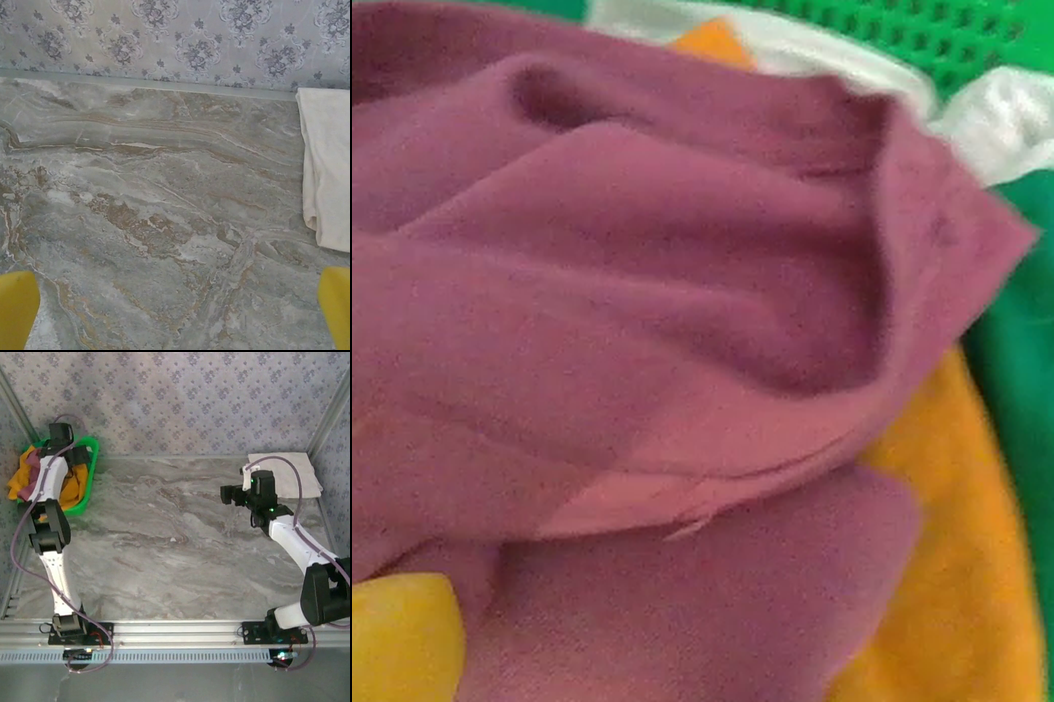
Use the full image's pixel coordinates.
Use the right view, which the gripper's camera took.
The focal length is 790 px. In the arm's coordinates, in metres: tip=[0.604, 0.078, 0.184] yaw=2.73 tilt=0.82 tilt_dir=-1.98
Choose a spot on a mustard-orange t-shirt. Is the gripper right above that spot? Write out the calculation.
Mustard-orange t-shirt: at (954, 623)
Going straight down, the gripper lands at: (812, 622)
Gap right in the image: about 0.025 m
Gap up in the image: about -0.001 m
Image right, in the arm's axes = (cos(yaw), sin(yaw)) = (cos(2.73), sin(2.73)) = (-0.916, 0.400)
Image up, in the arm's axes = (-sin(yaw), cos(yaw)) = (-0.400, -0.916)
Move = gap right * image right + gap up * image up = 0.025 * (-0.916, 0.400) + (-0.001) * (-0.400, -0.916) = (-0.023, 0.011) m
New position = tip + move = (0.604, 0.078) + (-0.023, 0.011) = (0.581, 0.089) m
Distance to move = sqrt((-0.023)^2 + 0.011^2) = 0.025 m
Lined up (within 0.02 m)? 0.025 >= 0.02, so no
